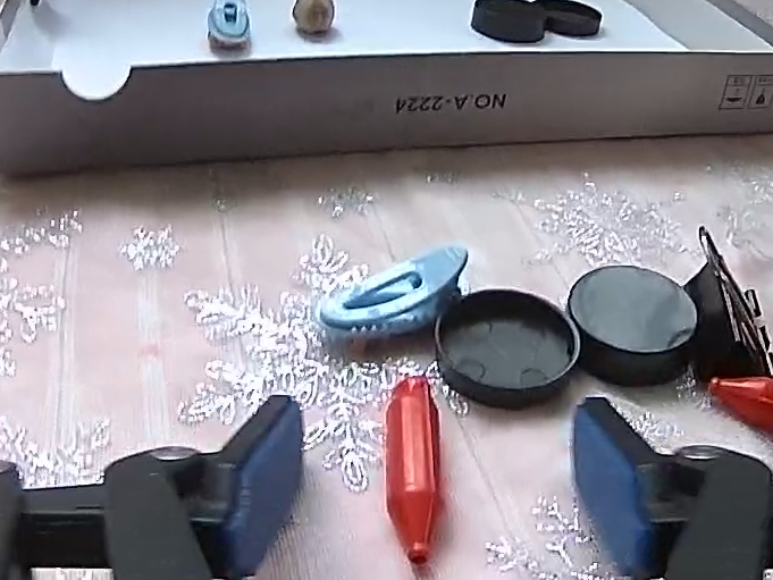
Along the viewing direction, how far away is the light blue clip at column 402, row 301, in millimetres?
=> 196 millimetres, roughly.
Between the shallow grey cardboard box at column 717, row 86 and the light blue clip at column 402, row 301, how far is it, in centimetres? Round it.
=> My estimate is 17 centimetres.
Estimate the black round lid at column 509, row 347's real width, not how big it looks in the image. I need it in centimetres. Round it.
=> Maybe 3 centimetres.
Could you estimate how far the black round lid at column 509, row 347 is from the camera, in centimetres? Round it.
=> Somewhere near 20 centimetres.
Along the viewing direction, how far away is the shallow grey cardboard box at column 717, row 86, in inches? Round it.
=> The camera is 12 inches from the shallow grey cardboard box at column 717, row 86.
